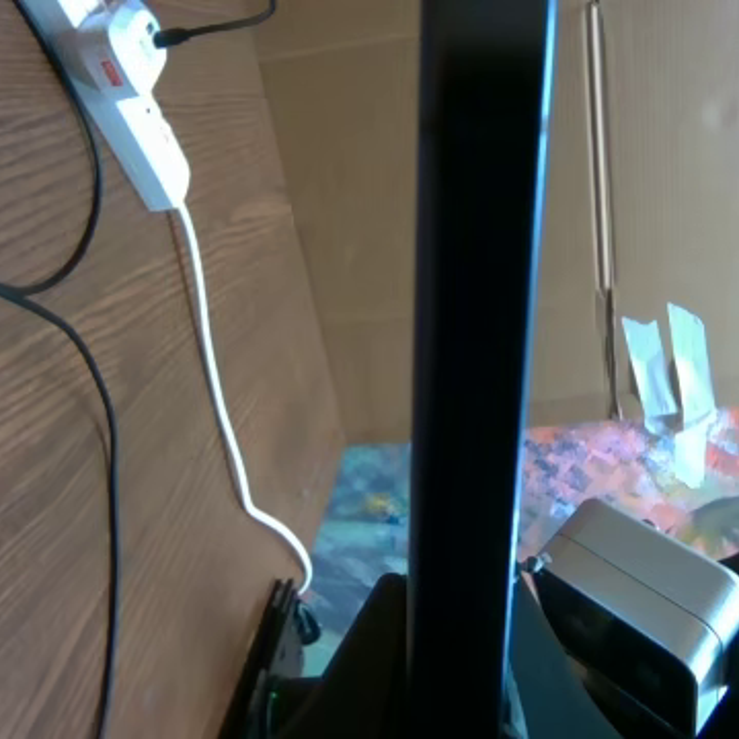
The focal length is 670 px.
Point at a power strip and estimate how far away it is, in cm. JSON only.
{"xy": [97, 31], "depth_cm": 42.5}
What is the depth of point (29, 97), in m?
0.413
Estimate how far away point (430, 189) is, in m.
0.054
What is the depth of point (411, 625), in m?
0.066
